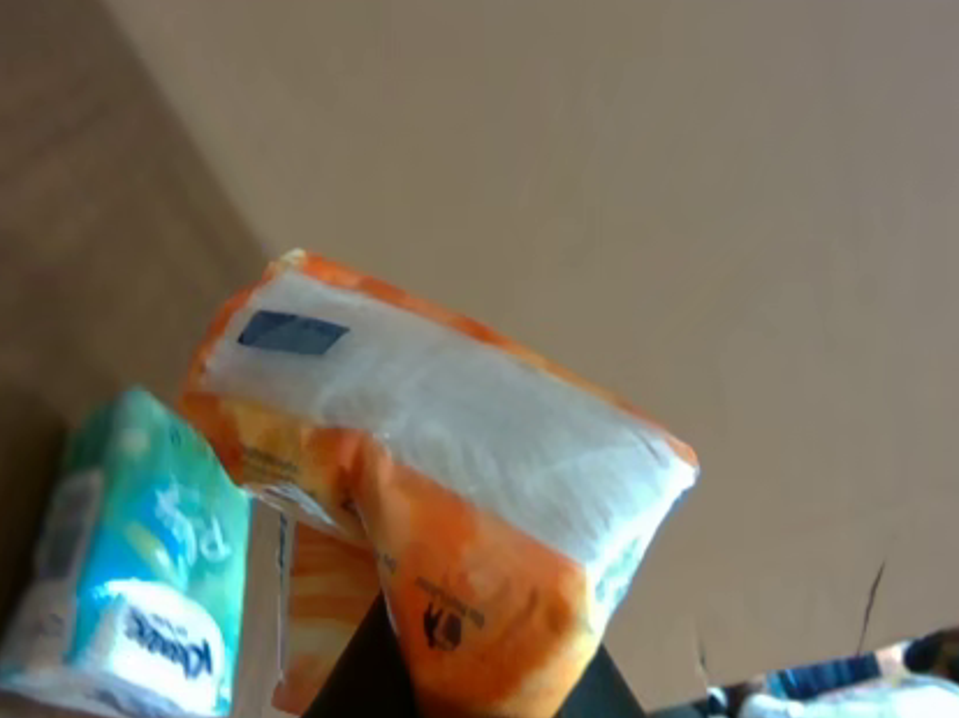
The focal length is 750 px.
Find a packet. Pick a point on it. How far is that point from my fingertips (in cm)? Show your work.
Where the fingertips would meet: pixel (475, 600), depth ~ 9.5 cm
Packet: pixel (126, 624), depth ~ 16.6 cm
Forward = object depth - fingertip depth = 16.6 - 9.5 = 7.1 cm
Right of the fingertips ~ -7.8 cm
Down from the fingertips ~ 3.2 cm
Total distance = sqrt(forward**2 + right**2 + down**2) = sqrt(7.1**2 + (-7.8)**2 + 3.2**2) = 11.0 cm
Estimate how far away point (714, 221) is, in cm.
36.6
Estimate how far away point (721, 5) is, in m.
0.314
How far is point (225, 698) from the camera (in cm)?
18.4
